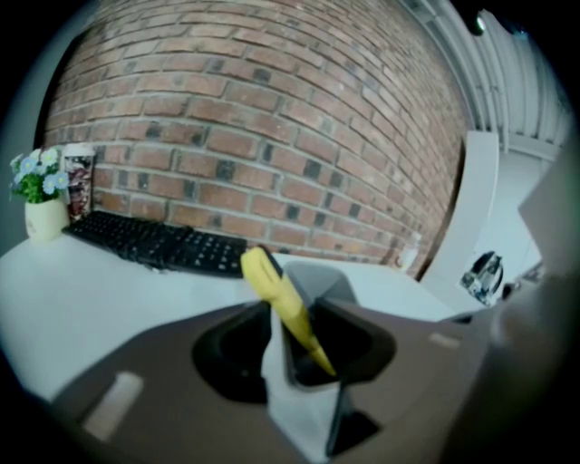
What is the distance between the camera and the grey box near <325, 279>?
A: 0.169 meters
B: 0.361 meters
C: 0.079 meters
A
Check whether the point at <188, 234> lies at a greater depth than the utility knife near <277, 298>.
A: No
B: Yes
B
which is nearer, the point at <191, 225> or the point at <333, 229>
A: the point at <333, 229>
B: the point at <191, 225>
B
Checking: how far is the point at <261, 218> from my camera right now?
A: 0.165 meters
B: 0.317 meters
B
Which is the closer of the two, the point at <345, 201> or the point at <205, 187>?
A: the point at <205, 187>
B: the point at <345, 201>
A
